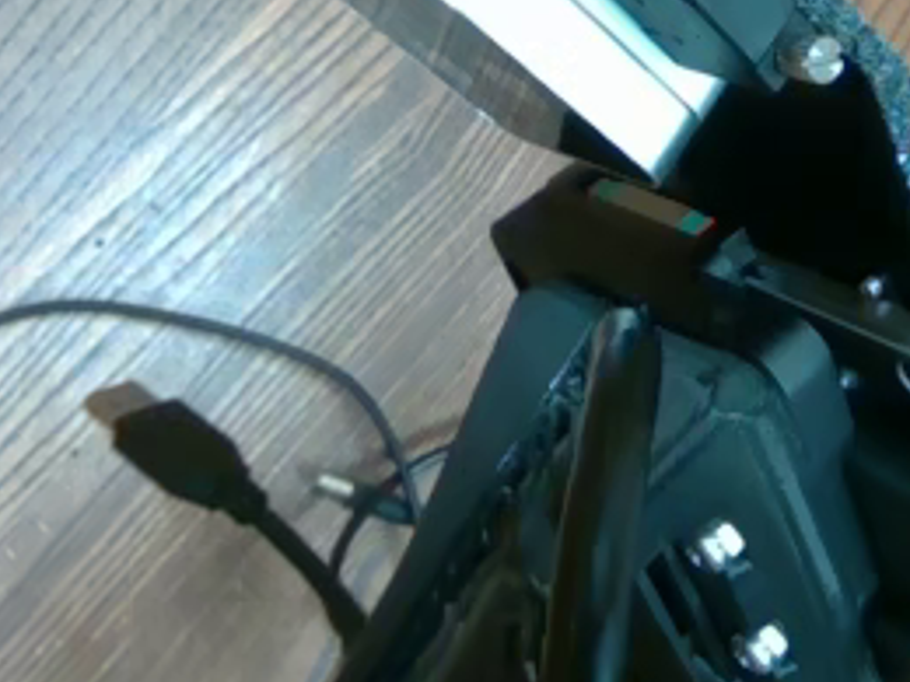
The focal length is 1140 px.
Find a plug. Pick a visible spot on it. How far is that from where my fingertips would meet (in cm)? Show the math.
Where the fingertips would meet: pixel (570, 627), depth ≈ 9.5 cm
Plug: pixel (183, 452), depth ≈ 40.7 cm
Ahead = object depth - fingertip depth = 40.7 - 9.5 = 31.2 cm
Right of the fingertips ≈ -14.2 cm
Down from the fingertips ≈ 4.8 cm
Total distance = √(ahead² + right² + down²) = √(31.2² + (-14.2)² + 4.8²) = 34.6 cm
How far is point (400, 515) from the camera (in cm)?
42.7
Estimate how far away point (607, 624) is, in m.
0.07
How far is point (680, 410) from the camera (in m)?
0.13
